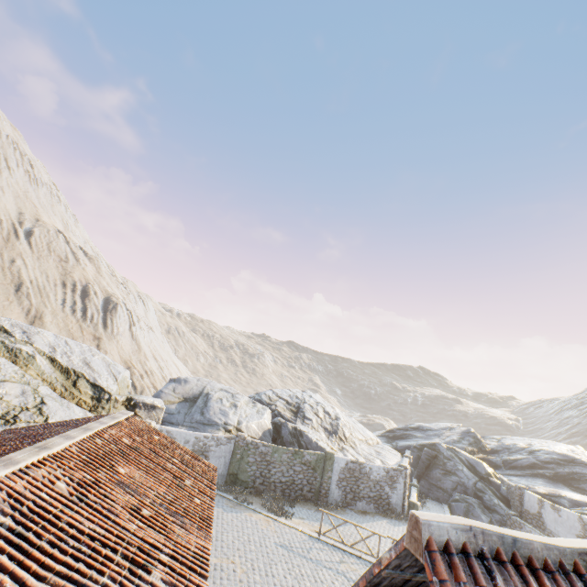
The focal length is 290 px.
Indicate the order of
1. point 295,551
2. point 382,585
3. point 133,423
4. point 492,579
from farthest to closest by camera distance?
point 295,551 > point 133,423 > point 382,585 > point 492,579

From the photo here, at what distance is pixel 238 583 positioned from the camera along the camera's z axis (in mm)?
10469

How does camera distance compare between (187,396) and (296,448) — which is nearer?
(296,448)

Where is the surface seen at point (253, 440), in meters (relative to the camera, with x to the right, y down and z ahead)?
(-2.68, 9.90, 19.73)

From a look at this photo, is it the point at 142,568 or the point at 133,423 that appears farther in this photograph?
the point at 133,423

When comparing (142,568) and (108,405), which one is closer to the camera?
(142,568)

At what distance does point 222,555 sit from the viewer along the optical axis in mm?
11883

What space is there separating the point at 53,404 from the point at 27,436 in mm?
6260

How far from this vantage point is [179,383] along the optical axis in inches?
973

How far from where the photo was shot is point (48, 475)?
5715 mm

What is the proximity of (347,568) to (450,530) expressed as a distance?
14142 millimetres

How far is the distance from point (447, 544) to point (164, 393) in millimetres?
23910

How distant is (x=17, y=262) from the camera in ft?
119

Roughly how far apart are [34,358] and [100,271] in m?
41.5

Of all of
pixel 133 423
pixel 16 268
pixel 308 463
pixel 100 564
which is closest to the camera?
pixel 100 564

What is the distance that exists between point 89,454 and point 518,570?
8744 millimetres

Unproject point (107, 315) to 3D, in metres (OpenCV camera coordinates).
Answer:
(-26.04, 3.15, 41.16)

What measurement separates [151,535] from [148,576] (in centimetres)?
96

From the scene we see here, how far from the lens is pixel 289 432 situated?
2348cm

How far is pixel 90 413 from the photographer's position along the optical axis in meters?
14.7

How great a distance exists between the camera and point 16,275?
34531 millimetres

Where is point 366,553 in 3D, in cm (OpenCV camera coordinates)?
(350, 1247, 1407)

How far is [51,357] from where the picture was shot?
16.0m
